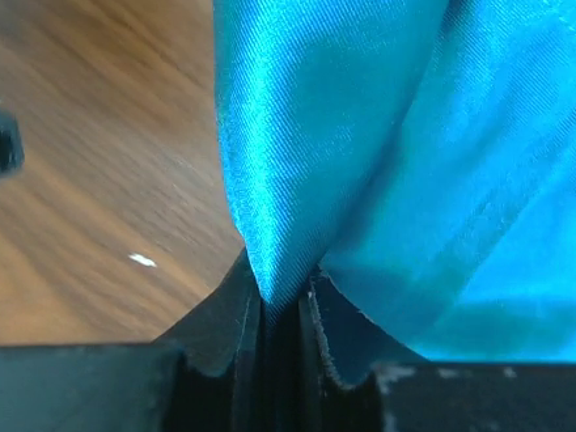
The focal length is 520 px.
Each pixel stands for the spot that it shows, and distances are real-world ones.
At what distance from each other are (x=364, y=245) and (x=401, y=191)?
0.061ft

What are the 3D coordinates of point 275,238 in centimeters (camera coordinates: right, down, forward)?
(-0.2, 0.5, 10.4)

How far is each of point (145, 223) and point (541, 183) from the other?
116 millimetres

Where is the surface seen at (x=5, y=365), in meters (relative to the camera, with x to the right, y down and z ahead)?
(-0.019, 0.010, 0.034)

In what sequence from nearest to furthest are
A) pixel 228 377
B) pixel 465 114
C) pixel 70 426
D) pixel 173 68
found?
1. pixel 70 426
2. pixel 228 377
3. pixel 465 114
4. pixel 173 68

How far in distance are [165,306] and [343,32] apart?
0.114 meters

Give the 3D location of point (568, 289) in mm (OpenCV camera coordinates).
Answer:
(71, 19, 131)

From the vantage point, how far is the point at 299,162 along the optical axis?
103 mm

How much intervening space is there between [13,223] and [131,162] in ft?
0.190

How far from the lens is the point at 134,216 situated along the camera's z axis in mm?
167

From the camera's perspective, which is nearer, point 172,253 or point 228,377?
point 228,377

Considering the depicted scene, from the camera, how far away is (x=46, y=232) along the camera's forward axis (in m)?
0.180

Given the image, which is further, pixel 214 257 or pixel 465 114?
pixel 214 257

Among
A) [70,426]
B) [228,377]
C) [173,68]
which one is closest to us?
[70,426]

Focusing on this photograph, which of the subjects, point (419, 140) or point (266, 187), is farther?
point (419, 140)

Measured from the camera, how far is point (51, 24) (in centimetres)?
15.4

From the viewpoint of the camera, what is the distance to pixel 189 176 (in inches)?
6.14

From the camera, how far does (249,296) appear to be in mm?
105

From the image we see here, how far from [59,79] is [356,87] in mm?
103

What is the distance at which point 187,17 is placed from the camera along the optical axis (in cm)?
14.0

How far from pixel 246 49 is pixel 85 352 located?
0.249 ft

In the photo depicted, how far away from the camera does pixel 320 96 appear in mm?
101

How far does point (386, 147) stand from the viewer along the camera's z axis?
0.428 ft
